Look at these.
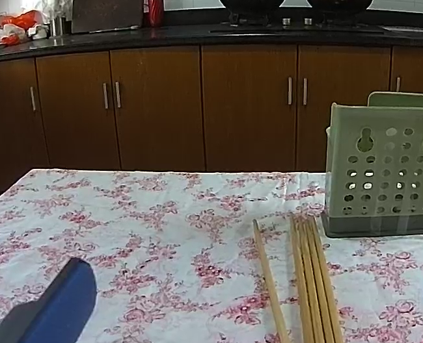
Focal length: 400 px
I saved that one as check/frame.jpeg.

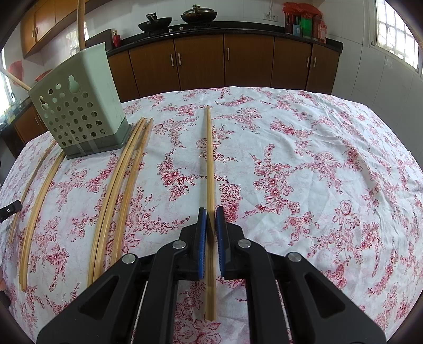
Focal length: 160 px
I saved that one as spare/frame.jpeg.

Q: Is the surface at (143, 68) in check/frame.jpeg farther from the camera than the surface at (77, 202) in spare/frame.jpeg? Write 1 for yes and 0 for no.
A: 1
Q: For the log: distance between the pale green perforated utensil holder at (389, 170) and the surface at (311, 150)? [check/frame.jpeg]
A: 1.27 meters
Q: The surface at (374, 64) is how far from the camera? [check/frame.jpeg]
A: 1.45 meters
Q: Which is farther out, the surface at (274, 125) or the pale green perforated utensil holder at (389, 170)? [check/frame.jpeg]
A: the surface at (274, 125)
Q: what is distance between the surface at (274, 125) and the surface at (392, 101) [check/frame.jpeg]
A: 1.21 meters
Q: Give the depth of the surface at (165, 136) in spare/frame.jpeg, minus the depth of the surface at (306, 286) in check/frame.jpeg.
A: -0.12 meters
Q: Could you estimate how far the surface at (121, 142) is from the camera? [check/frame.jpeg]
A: 1.72 meters
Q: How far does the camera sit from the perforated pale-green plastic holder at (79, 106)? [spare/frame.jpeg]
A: 0.14 meters
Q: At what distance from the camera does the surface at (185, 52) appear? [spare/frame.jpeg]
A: 1.01 meters
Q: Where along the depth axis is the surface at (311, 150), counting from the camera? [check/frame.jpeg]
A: 1.62 meters
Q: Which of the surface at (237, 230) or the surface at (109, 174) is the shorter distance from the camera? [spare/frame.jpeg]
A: the surface at (237, 230)
